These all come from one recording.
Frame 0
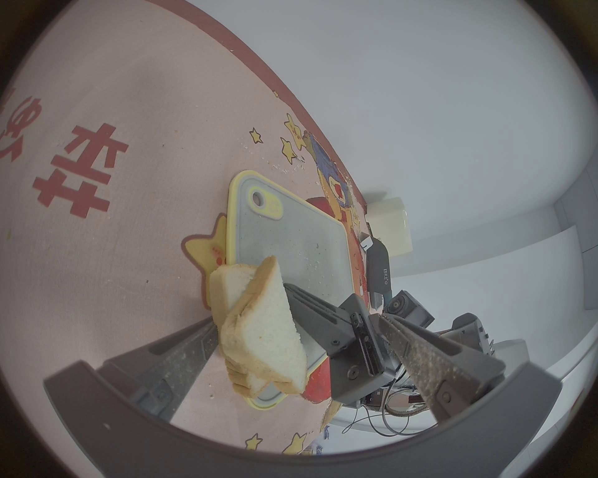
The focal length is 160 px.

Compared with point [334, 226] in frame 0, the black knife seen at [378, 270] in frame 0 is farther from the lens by 0.134 m.
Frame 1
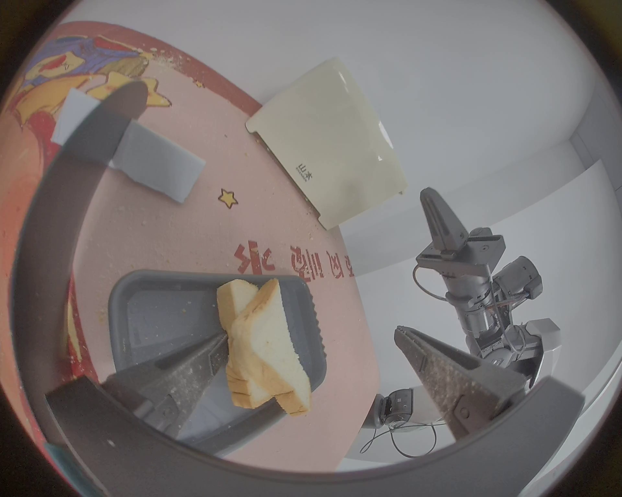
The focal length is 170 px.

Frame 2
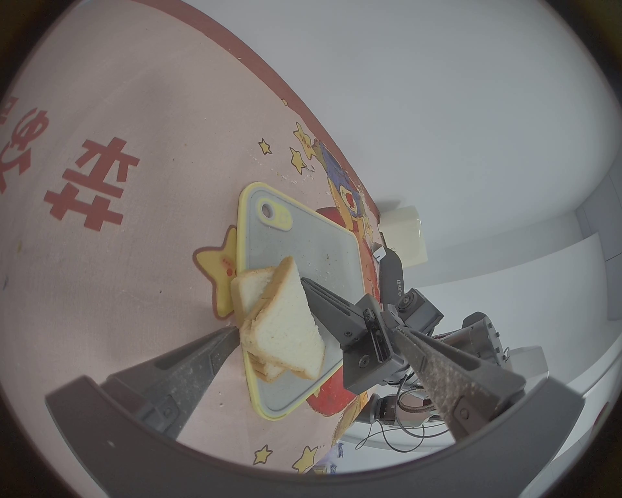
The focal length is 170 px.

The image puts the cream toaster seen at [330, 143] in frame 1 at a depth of 0.208 m.
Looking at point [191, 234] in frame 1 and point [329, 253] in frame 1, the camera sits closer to point [191, 234] in frame 1.
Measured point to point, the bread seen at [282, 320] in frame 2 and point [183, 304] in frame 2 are 0.060 m apart.
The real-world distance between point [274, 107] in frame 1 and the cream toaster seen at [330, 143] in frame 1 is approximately 0.092 m.
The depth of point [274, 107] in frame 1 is 0.186 m.
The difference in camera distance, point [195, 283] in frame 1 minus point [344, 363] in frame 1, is -0.146 m.
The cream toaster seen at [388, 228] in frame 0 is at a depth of 0.589 m.
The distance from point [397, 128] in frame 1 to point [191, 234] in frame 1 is 0.565 m.
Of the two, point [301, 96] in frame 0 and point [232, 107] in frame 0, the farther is point [301, 96] in frame 0.
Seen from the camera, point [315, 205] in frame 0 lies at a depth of 0.246 m.
